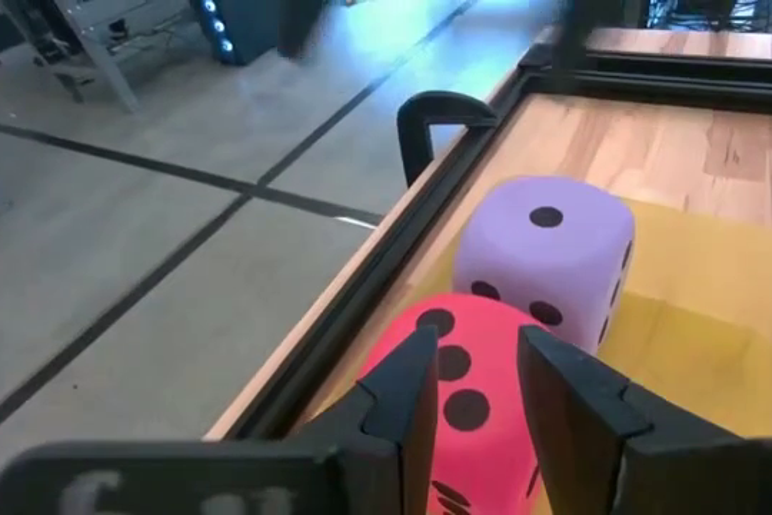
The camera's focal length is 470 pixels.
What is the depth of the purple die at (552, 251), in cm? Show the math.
Real size ≈ 8.4 cm
Edge pixels: (472, 214), (621, 283)
Size in the image = √((621 − 472)² + (283 − 214)²) = 164 px
Depth = focal length × real size / size in the image = 470 × 8.4 / 164 = 24.1 cm
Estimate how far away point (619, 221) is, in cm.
23.5
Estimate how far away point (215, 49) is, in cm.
316.8
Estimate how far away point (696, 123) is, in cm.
42.4
